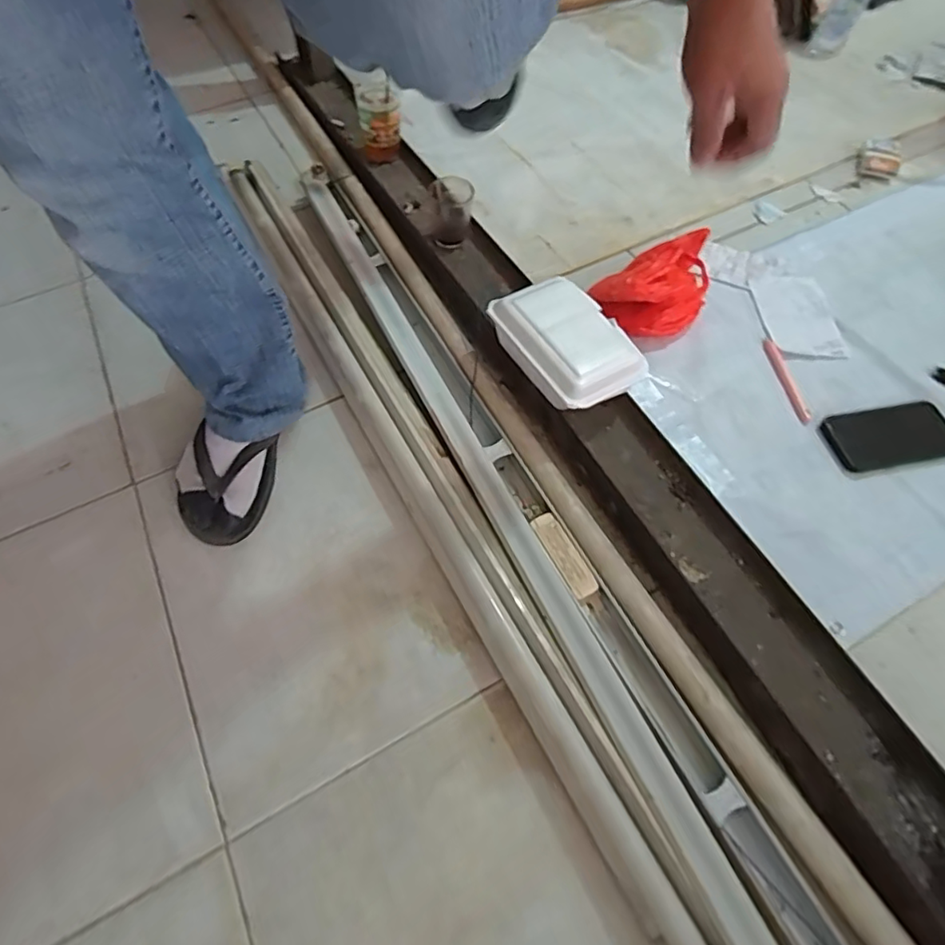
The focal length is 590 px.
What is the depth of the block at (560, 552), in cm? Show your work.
Edges: (540, 515), (593, 597)
Real size ≈ 11.1 cm
Size in pixels = √((593 − 540)² + (597 − 515)²) = 98 px
Distance from the camera = focal length × real size / size in pixels = 590 × 11.1 / 98 = 66.8 cm
